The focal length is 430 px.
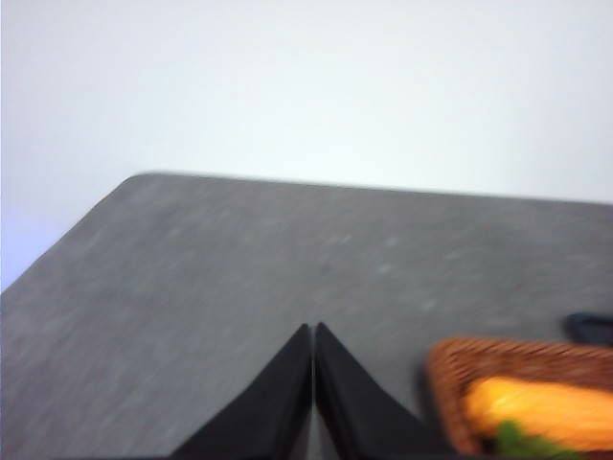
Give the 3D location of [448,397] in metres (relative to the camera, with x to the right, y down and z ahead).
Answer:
(0.091, 0.117, 0.306)

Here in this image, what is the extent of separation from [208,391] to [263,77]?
20.42 inches

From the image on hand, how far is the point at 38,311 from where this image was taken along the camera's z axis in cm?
45.0

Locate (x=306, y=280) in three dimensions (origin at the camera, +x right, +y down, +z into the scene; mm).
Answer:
(-16, 63, 533)

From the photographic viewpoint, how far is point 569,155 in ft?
2.563

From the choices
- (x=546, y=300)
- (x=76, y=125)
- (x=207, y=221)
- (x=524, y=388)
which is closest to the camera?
(x=524, y=388)

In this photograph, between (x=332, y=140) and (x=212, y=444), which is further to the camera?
(x=332, y=140)

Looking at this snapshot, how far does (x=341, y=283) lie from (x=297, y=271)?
5.8cm

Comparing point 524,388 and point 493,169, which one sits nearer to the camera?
point 524,388

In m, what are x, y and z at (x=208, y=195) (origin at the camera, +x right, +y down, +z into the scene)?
(-0.186, -0.058, 0.733)

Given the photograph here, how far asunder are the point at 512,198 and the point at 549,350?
1.639 feet

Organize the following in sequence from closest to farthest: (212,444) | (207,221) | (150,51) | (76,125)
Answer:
(212,444) < (207,221) < (150,51) < (76,125)

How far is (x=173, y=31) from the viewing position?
68.3 centimetres

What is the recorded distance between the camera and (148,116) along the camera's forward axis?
2.454 ft

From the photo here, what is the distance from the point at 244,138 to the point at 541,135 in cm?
52.0

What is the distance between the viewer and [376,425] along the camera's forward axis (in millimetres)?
76

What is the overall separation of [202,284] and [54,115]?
1.532ft

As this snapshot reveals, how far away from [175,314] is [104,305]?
7.8cm

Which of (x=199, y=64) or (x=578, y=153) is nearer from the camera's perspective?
(x=199, y=64)

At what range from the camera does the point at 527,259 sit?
0.613m

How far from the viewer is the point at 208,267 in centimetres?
54.3

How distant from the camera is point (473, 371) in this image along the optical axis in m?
0.361

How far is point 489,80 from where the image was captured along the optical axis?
2.360 ft
